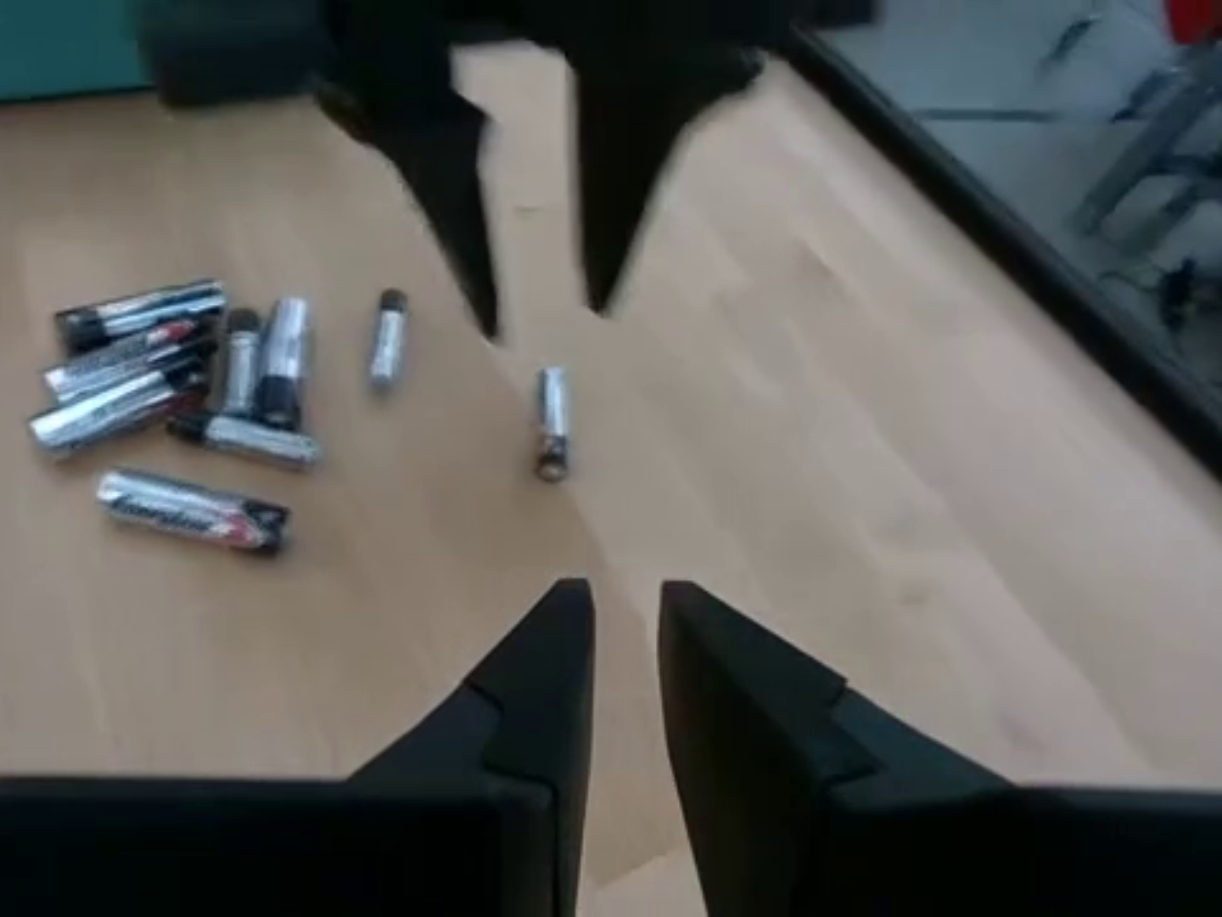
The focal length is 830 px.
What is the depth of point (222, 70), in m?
0.160
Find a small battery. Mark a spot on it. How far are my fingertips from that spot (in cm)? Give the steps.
Where the fingertips would meet: pixel (631, 604), depth: about 10.9 cm
Small battery: pixel (230, 520), depth: about 22.5 cm
Ahead = object depth - fingertip depth = 22.5 - 10.9 = 11.6 cm
Right of the fingertips: about -9.8 cm
Down from the fingertips: about -0.3 cm
Distance = sqrt(ahead^2 + right^2 + down^2) = sqrt(11.6^2 + (-9.8)^2 + (-0.3)^2) = 15.2 cm
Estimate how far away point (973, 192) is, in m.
0.448
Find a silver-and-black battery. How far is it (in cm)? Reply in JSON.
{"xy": [553, 378], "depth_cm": 29.6}
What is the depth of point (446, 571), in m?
0.243
